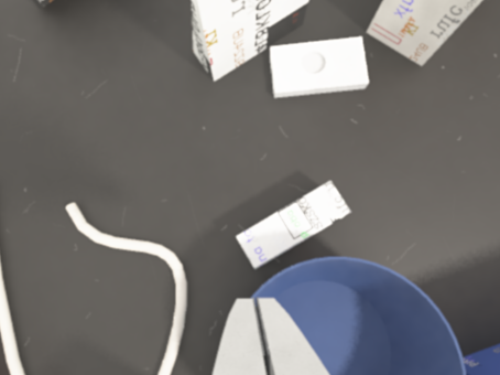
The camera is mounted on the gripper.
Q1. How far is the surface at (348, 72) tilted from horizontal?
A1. Approx. 0°.

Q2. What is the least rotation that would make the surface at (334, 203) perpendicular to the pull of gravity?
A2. Approx. 0°.

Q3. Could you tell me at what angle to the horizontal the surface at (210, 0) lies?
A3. Approx. 90°.

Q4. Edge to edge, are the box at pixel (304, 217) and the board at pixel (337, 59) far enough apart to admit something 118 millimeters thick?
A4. No.

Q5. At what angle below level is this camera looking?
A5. Approx. 79°.

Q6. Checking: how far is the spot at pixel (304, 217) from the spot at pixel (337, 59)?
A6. Approx. 113 millimeters.

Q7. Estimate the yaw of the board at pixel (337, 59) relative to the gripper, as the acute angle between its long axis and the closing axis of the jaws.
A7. Approx. 4°.

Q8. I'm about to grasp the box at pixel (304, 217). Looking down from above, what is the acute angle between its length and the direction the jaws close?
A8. Approx. 29°.

